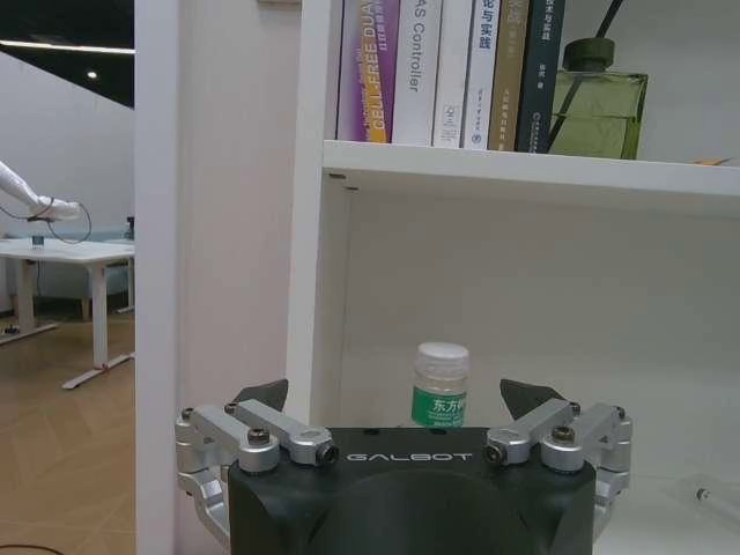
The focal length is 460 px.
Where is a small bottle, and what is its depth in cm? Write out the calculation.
Location: (443, 367)
Opposite edges: (416, 383), (466, 387)
Size in the image = sqrt((466 - 416)^2 + (387 - 383)^2) = 50 px
Real size ≈ 3.8 cm
Depth = focal length * real size / size in the image = 460 * 3.8 / 50 = 35.0 cm
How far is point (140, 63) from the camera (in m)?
0.51
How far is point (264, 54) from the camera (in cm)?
52.0
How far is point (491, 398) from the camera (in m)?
0.56
